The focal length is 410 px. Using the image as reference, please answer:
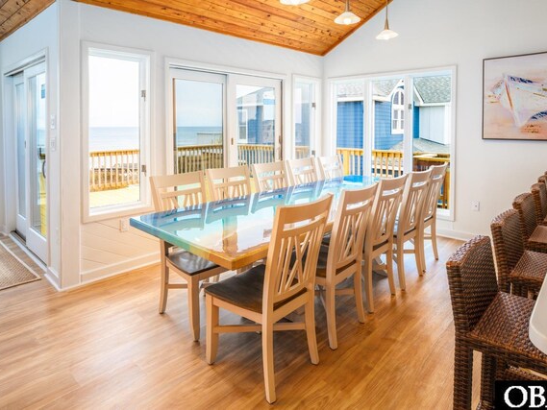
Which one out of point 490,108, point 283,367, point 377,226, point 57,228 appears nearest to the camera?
point 283,367

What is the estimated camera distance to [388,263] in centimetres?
335

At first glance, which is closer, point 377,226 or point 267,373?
point 267,373

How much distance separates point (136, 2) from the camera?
151 inches

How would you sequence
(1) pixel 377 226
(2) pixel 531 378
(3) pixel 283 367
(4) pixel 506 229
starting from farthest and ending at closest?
(1) pixel 377 226, (3) pixel 283 367, (4) pixel 506 229, (2) pixel 531 378

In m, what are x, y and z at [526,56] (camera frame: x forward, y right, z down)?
(4.34, 2.70, -1.59)

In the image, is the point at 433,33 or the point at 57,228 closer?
the point at 57,228

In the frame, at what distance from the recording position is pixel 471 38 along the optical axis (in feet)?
15.6

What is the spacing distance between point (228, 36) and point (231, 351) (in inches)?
145

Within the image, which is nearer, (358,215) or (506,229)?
(506,229)

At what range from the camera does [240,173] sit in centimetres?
377

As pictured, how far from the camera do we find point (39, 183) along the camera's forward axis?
4549 millimetres

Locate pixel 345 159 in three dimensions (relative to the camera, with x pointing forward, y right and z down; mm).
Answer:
(6465, 1135, -710)

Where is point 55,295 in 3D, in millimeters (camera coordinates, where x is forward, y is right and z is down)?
(3516, -1824, 756)

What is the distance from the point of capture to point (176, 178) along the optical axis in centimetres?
320

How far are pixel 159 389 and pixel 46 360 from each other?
813mm

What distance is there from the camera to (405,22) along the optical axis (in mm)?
5269

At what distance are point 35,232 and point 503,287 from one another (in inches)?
177

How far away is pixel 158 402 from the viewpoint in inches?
82.8

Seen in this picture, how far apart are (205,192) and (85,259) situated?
1363 millimetres

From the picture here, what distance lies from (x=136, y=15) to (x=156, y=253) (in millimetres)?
2339

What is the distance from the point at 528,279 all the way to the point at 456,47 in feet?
12.9

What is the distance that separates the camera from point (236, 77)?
5.07 metres
